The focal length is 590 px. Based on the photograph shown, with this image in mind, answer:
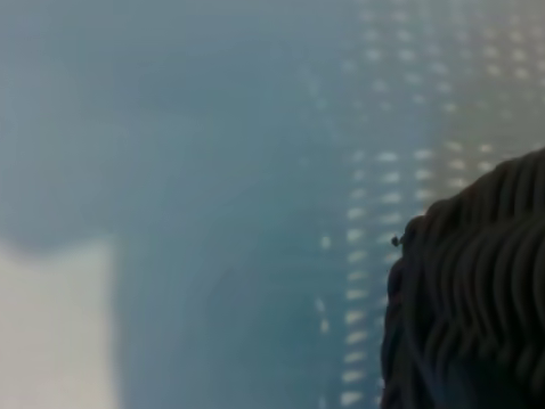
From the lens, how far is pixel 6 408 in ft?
0.45

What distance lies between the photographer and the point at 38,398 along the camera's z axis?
140 millimetres

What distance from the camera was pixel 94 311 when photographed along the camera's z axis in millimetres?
143

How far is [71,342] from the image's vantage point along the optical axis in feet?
0.47
